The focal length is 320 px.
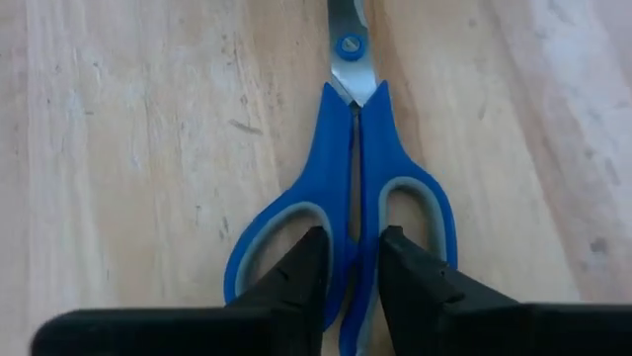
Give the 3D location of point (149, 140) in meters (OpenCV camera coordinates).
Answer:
(-0.051, -0.012, 0.095)

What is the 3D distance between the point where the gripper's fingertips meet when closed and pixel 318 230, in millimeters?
18

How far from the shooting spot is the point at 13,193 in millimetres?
93

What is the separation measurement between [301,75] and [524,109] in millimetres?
70

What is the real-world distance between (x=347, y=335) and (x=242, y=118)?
0.229 ft

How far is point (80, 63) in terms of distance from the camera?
0.319ft

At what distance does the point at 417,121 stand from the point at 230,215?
0.204ft

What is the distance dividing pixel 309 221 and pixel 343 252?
0.045 feet

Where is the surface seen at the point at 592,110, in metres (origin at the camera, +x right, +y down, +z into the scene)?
(0.086, -0.022, 0.099)

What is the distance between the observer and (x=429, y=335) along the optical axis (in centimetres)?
6.4

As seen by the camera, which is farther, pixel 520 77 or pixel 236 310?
pixel 520 77

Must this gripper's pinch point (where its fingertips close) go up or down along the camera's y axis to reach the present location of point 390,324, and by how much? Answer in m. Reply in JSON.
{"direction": "down", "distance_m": 0.020}

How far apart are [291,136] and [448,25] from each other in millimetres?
60

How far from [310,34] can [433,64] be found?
0.039 meters

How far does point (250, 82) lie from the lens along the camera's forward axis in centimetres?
9.7

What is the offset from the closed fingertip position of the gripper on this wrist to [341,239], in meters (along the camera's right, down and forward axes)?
(-0.004, -0.003, -0.019)

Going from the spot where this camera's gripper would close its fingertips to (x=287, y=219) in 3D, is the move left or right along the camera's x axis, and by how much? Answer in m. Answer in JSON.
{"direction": "left", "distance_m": 0.019}

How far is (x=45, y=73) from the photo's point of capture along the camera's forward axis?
0.097 meters

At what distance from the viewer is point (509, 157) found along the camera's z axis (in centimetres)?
9.7

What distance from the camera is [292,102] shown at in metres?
0.097

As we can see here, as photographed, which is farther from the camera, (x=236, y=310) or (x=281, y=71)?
(x=281, y=71)

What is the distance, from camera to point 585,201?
9.7 cm

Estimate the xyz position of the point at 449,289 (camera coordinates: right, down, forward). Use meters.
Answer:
(0.026, 0.021, 0.063)

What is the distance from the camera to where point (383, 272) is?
0.296 ft

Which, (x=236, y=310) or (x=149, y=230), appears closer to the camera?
(x=236, y=310)
